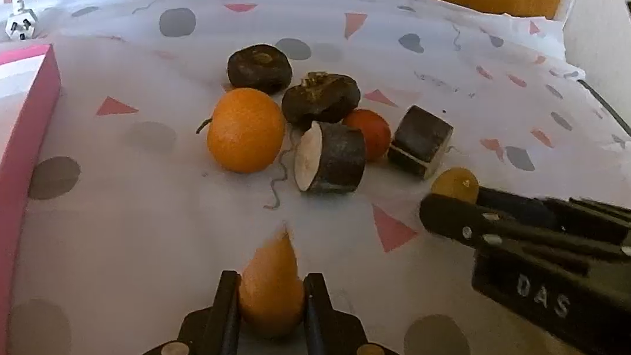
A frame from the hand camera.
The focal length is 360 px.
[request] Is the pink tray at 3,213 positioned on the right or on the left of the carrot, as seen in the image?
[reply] Left
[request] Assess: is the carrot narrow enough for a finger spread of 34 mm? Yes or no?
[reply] Yes
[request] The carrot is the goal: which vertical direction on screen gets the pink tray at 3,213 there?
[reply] Down
